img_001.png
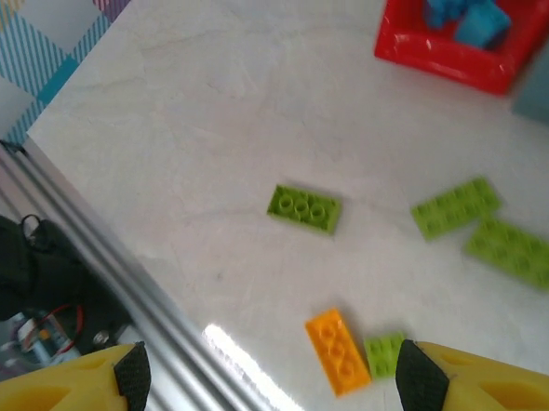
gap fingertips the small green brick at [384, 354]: 22 cm
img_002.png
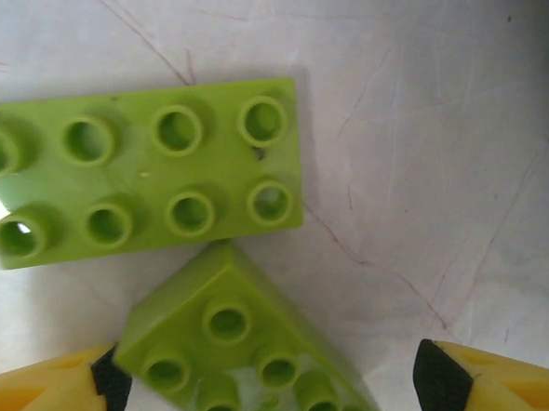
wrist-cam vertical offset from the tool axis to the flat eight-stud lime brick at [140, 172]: 5 cm up
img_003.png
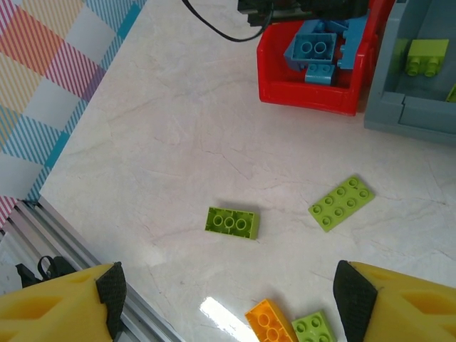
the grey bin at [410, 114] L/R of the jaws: Right
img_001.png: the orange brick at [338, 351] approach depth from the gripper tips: 15 cm
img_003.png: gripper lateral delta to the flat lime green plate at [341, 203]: 12 cm right
